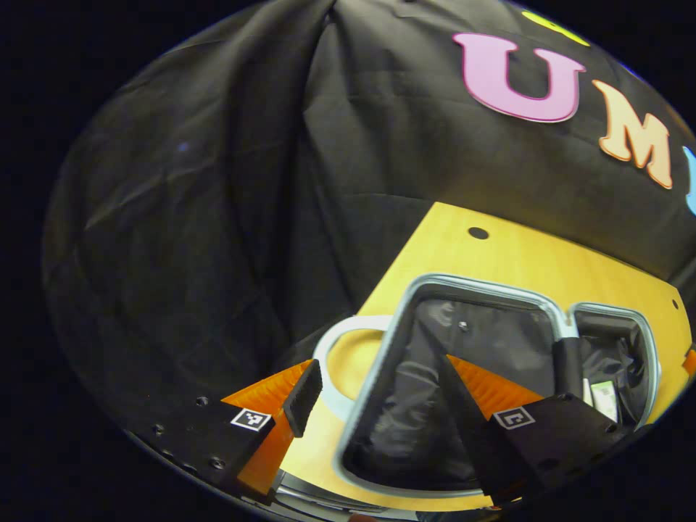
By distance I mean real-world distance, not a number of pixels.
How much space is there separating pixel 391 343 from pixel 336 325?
0.223 ft

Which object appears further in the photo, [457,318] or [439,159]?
[439,159]

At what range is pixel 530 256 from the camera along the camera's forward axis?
0.396 metres

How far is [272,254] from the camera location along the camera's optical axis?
643 mm

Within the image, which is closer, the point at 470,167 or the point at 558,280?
the point at 558,280

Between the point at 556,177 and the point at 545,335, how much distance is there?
0.451 meters

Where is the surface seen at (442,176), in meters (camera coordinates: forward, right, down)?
(0.545, 0.245, -0.260)

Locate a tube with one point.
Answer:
(603, 399)

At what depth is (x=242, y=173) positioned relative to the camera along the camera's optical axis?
46.6 centimetres

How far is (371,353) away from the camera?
0.882ft

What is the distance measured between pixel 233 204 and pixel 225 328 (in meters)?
0.358

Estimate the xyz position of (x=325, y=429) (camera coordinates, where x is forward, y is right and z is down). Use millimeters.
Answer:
(190, -33, 207)

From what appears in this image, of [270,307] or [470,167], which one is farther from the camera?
[270,307]

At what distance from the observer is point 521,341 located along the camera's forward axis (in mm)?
207

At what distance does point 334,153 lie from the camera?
23.74 inches

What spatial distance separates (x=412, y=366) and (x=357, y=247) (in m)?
0.625

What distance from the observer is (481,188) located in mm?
504

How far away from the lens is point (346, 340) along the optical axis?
0.940 feet
